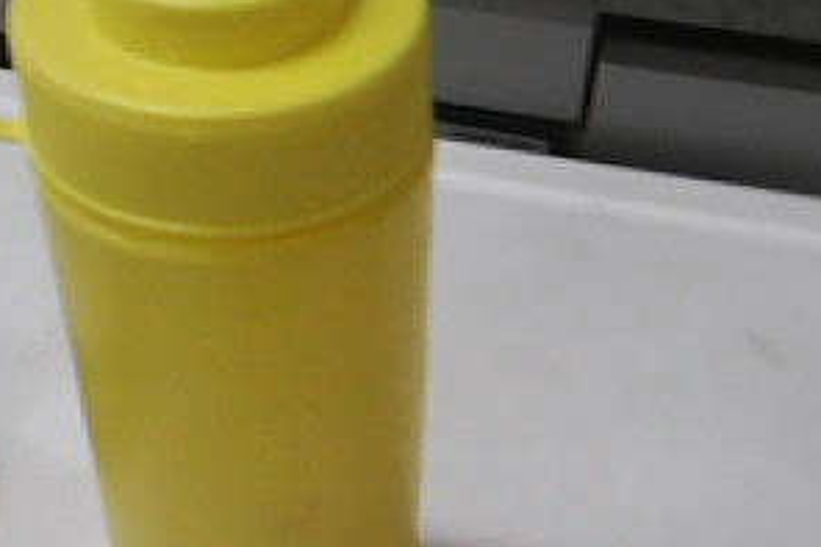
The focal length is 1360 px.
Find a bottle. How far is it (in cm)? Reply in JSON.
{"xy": [220, 45], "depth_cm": 17.8}
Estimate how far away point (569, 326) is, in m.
0.39
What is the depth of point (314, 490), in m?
0.23
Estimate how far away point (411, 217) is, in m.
0.20
